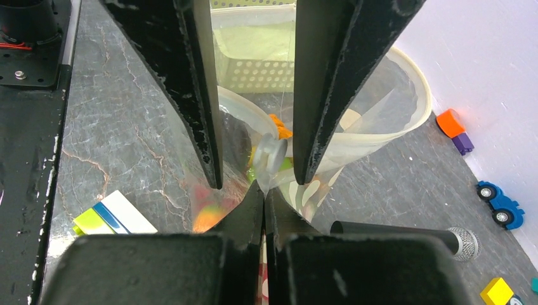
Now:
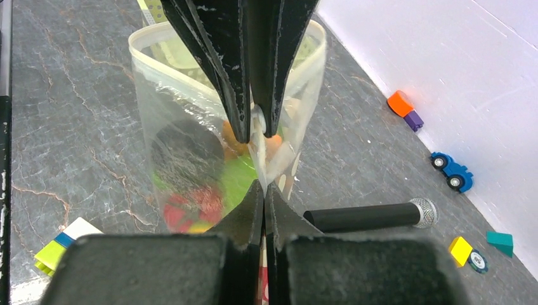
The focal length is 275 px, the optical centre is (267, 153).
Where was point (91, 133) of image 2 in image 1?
[137, 110]
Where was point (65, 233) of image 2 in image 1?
[102, 203]
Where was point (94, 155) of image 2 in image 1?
[137, 132]
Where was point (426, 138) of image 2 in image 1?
[474, 164]
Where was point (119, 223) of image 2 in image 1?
[151, 202]
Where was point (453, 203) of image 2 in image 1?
[496, 239]
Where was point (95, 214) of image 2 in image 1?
[131, 189]
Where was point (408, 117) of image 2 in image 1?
[457, 139]
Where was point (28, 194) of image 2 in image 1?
[75, 160]
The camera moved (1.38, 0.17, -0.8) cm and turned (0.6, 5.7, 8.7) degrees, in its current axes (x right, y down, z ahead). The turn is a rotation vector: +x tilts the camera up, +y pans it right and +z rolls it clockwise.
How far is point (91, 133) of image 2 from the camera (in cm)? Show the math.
Match in image 1: (137, 110)
Lens distortion: small
With the camera's turn undone = (137, 110) rotated by (-0.6, -5.7, -8.7) degrees = (97, 134)
Shift in x = 97 - 91 = 6 px, too small to triangulate
Depth by eye ≈ 37.2 cm
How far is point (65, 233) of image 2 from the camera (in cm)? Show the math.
Match in image 1: (102, 203)
Lens distortion: small
With the camera's turn undone = (102, 203) rotated by (-0.6, -5.7, -8.7) degrees = (73, 238)
Shift in x = 73 - 65 = 8 px, too small to triangulate
Depth by eye ≈ 26.7 cm
